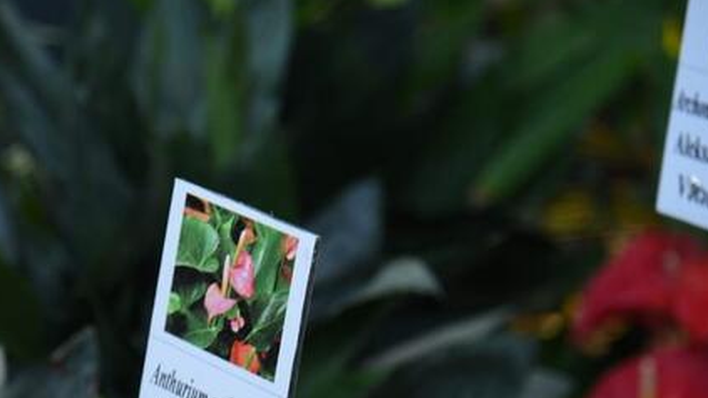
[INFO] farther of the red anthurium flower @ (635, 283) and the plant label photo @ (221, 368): the red anthurium flower
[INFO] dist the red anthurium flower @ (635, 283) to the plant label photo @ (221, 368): 0.48 metres
